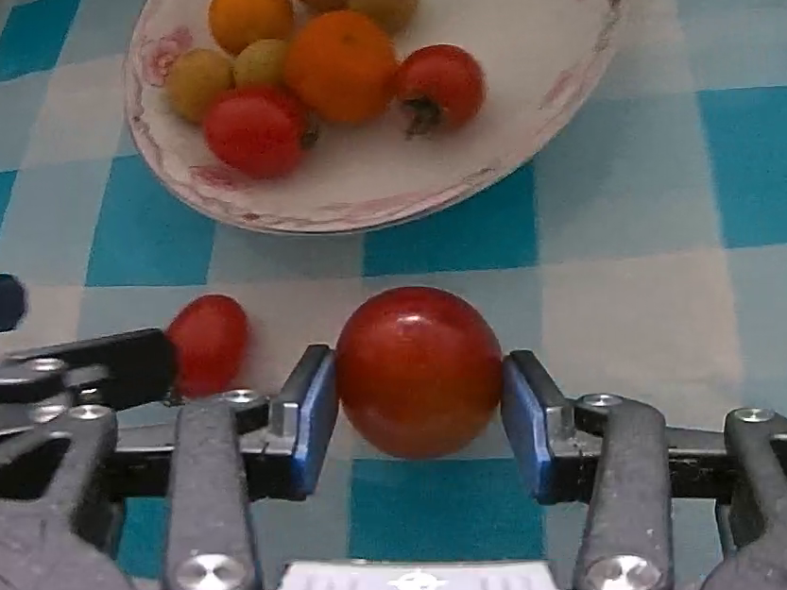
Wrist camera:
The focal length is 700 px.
Compared with 6.2 cm, is the small red tomato seen at <440, 81> wider? Write 1 for yes and 0 for no.
0
Camera directions only: what left/right, up/down and forward/back move takes the small red tomato seen at <440, 81> to the rounder red tomato seen at <419, 358>? Answer in cm.
left: 0.7 cm, down: 6.7 cm, back: 7.3 cm
